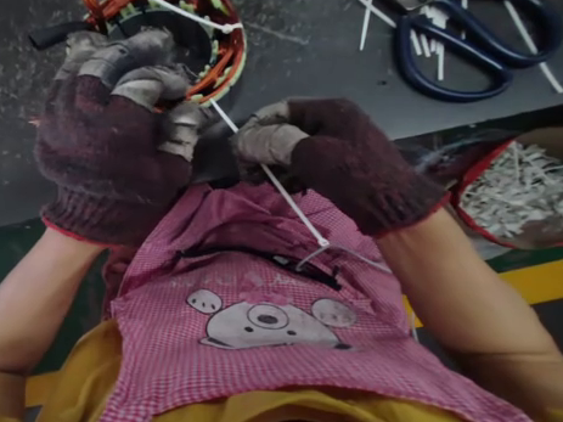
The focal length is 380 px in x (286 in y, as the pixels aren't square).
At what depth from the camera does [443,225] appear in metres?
0.267

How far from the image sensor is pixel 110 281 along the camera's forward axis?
0.499 meters

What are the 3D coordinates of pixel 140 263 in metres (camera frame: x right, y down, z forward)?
(-0.180, 0.089, 0.459)

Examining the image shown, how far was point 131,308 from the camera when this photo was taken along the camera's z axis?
320mm

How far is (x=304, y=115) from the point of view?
23.7 centimetres

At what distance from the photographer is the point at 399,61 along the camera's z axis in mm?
319

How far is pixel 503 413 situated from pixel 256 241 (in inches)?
11.74

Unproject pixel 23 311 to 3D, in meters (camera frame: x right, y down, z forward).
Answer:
(-0.175, 0.093, 0.226)

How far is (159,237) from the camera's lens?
48.0 cm

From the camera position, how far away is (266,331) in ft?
1.107

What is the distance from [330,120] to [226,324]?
23.7cm

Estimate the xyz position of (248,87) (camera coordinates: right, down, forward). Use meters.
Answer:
(-0.029, -0.133, 0.312)

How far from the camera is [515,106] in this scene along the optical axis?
338 millimetres

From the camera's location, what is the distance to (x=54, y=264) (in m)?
0.222

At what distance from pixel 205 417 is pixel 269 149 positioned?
0.611 feet
